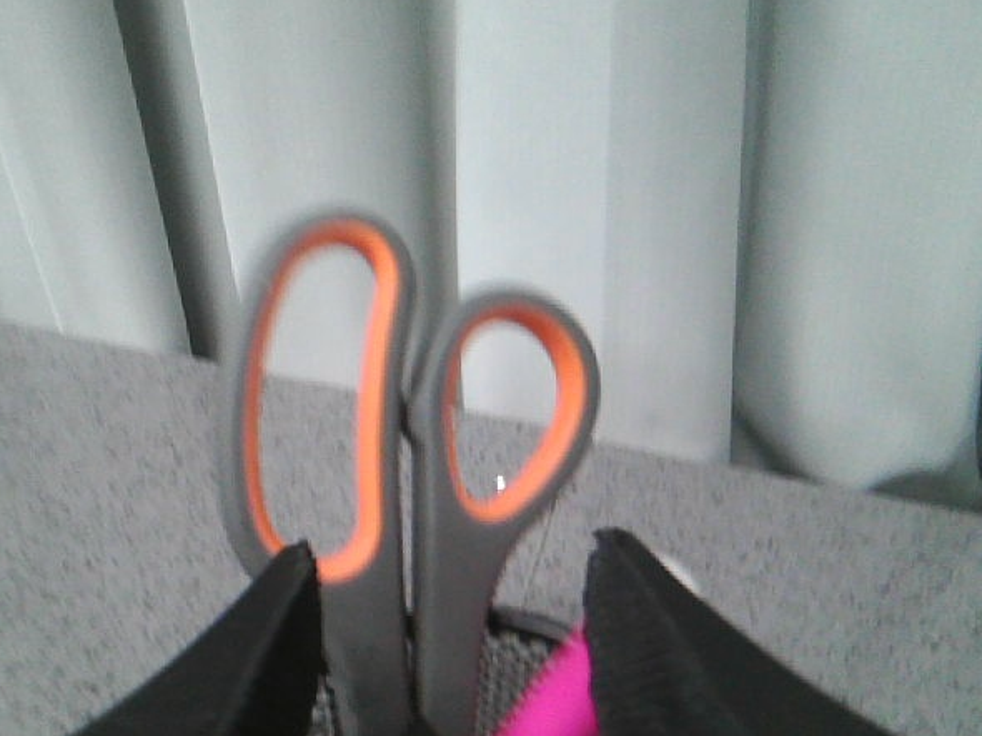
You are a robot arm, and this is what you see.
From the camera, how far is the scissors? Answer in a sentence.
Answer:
The camera's distance to the scissors comes out to 15.3 cm.
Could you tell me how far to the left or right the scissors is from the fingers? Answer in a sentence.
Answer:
With respect to the gripper tips, the lateral displacement of the scissors is 1.2 cm to the left.
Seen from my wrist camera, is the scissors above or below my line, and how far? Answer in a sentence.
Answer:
Looking through the wrist camera, the vertical separation between the gripper's forward line and the scissors is 4.1 cm down.
